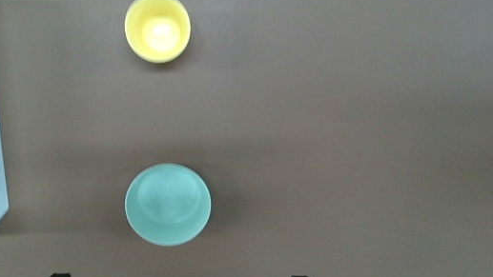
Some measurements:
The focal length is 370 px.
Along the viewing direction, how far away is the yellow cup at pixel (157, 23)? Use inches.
about 19.9 in
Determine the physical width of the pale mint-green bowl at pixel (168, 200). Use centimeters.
about 12.3 cm
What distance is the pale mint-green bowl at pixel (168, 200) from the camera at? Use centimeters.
about 56.4 cm
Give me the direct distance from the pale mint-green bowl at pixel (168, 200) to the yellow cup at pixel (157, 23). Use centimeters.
about 25.9 cm
